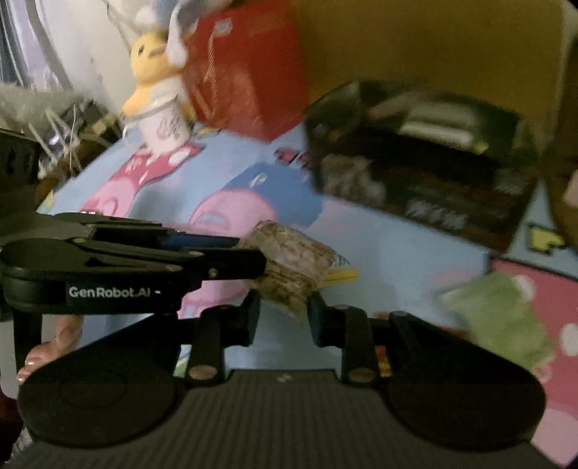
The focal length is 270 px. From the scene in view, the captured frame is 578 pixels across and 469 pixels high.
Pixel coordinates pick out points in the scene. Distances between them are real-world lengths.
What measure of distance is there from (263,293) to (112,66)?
0.79m

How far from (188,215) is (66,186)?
18.21 inches

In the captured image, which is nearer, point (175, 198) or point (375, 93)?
point (375, 93)

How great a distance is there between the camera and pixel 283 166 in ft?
1.05

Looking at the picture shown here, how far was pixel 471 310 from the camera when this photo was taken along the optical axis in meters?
0.14

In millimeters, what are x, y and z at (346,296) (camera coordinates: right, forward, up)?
(48, 192, -49)

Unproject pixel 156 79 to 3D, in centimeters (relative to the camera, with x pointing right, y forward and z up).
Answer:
(-23.5, 40.6, 28.4)

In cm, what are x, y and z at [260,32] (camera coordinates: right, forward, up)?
(-2.8, 27.7, 25.5)

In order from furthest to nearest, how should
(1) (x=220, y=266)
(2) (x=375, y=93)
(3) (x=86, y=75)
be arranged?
(3) (x=86, y=75), (2) (x=375, y=93), (1) (x=220, y=266)

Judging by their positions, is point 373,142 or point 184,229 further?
point 184,229

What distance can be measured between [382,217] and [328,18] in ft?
0.96

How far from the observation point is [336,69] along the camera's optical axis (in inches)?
13.67

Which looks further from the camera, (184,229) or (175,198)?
(175,198)

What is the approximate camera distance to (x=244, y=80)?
0.31 m

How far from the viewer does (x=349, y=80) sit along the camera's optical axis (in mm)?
348

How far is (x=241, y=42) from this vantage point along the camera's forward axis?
0.27 m

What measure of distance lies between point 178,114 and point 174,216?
0.22 metres

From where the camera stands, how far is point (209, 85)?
14.28 inches

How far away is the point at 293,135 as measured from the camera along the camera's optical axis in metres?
0.37

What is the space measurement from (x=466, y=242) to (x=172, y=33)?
43.6 centimetres

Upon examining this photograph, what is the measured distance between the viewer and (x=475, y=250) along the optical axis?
0.18m

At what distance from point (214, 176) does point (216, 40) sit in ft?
0.62

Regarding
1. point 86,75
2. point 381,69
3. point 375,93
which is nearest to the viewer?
point 375,93
